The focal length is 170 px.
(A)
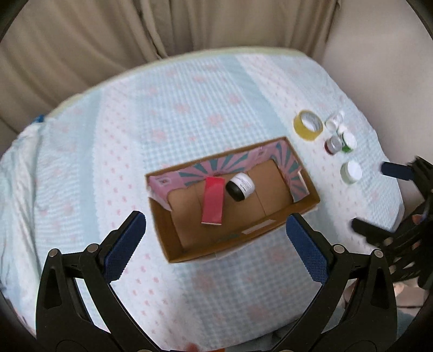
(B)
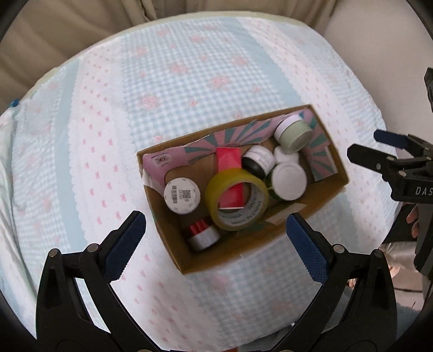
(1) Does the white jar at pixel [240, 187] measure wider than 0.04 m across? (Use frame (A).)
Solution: yes
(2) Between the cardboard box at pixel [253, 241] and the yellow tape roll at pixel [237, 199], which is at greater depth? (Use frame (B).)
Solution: the yellow tape roll
